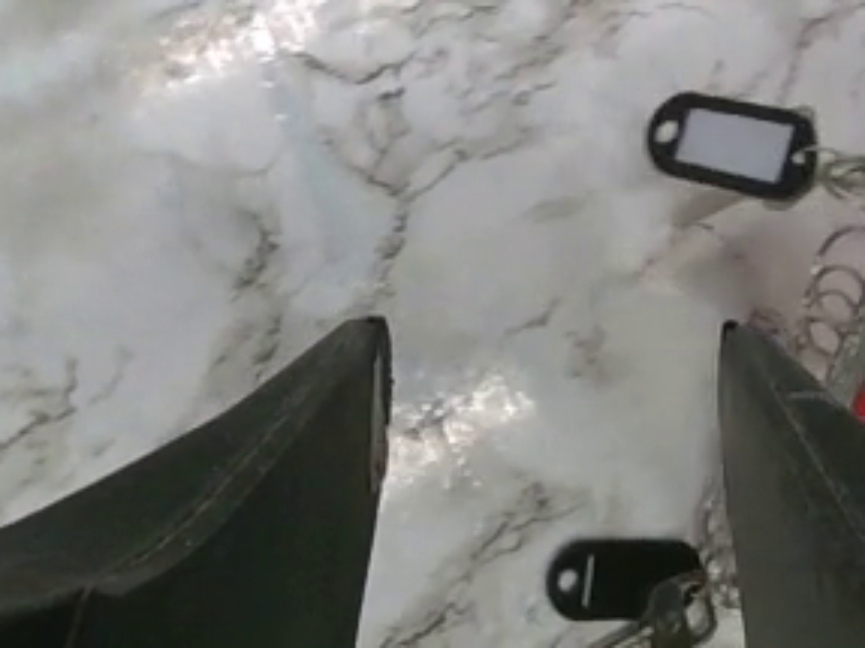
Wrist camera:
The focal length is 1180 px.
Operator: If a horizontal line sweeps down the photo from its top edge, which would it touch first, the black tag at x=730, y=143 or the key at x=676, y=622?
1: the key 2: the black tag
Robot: 2
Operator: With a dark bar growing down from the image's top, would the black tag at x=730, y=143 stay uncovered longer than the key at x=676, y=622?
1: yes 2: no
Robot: 2
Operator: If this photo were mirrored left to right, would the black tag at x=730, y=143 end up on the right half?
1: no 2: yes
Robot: 1
